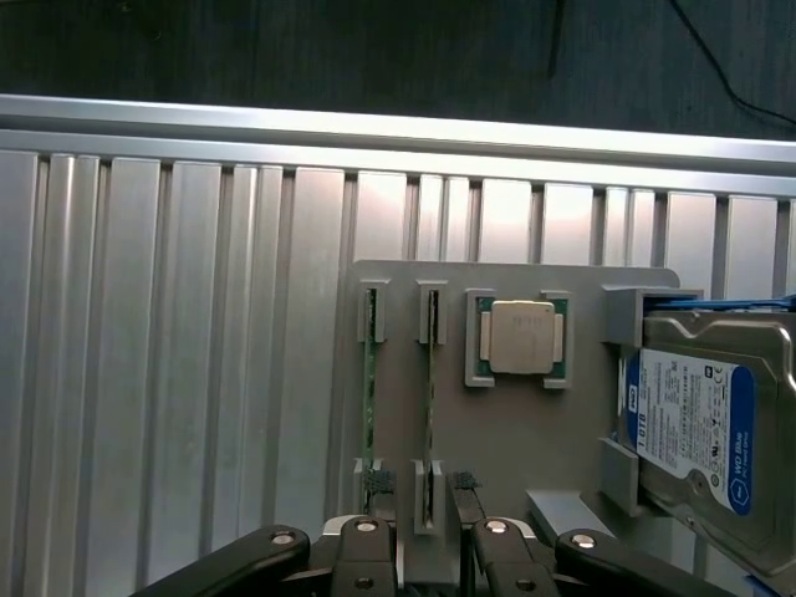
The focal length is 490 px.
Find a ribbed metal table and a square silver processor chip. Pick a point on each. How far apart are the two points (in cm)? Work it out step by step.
Ribbed metal table: at (185, 373), depth ~ 31.0 cm
Square silver processor chip: at (520, 337), depth ~ 29.1 cm
Gap in the image plane ~ 20.9 cm
Depth gap = 31.0 - 29.1 = 1.9 cm
Distance = sqrt(gap in the image plane**2 + depth gap**2) = sqrt(20.9**2 + 1.9**2) = 21.0 cm
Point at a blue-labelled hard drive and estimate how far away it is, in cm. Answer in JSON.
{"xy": [692, 424], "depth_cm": 22.4}
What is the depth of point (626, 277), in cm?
30.6
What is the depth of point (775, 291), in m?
0.315
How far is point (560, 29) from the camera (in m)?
1.165
